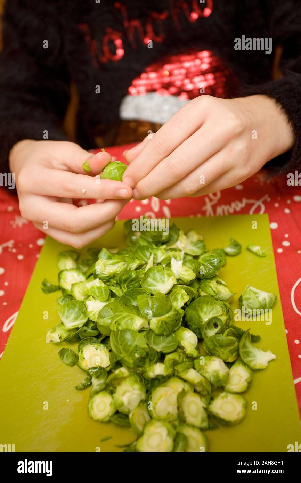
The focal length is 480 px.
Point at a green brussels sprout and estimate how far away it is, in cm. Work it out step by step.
Position in the image: (132, 349)
Edges: (111, 332), (152, 363)
Size in pixels = √((152 − 111)² + (363 − 332)²) = 51 px
True size ≈ 3.7 cm
Distance from the camera = focal length × true size / size in pixels = 480 × 3.7 / 51 = 34.8 cm
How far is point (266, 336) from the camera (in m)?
0.38
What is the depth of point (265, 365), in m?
0.35
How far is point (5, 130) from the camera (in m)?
0.51
